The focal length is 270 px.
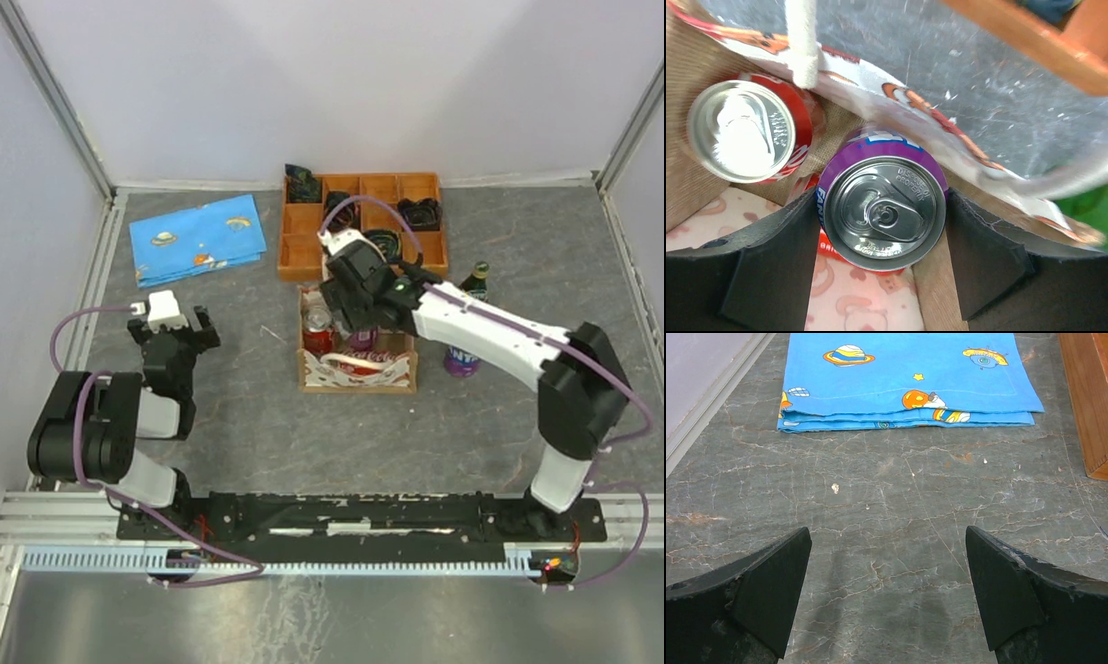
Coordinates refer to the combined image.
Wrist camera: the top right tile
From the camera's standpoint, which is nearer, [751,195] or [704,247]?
[704,247]

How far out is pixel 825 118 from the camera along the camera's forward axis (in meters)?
0.23

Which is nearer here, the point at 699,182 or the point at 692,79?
the point at 692,79

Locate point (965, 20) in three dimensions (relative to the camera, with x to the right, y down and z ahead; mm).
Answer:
(73, -136, 249)

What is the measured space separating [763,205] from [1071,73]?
1.022ft

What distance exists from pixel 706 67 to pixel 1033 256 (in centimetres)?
14.9

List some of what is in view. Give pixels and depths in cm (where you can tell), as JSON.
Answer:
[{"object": "cream handle", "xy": [801, 42], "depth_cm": 9.5}, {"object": "canvas bag", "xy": [909, 113]}, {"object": "purple can", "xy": [884, 207], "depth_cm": 12.0}, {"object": "red can", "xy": [742, 131], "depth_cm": 13.9}, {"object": "orange tray", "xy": [1025, 38], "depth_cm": 23.2}]

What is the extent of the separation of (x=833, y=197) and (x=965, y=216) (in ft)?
0.19

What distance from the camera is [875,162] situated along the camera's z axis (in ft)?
0.39

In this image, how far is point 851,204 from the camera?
0.399 ft

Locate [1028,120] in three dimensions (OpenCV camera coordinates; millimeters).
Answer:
(146, -47, 276)

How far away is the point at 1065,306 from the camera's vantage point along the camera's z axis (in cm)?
5.4

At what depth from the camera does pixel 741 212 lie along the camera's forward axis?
8.46 inches

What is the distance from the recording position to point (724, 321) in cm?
6.2

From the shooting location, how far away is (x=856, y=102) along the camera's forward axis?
18.9cm

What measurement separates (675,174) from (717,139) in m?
0.03

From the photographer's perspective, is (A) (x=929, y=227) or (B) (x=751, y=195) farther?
(B) (x=751, y=195)

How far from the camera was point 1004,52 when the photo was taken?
0.849 feet
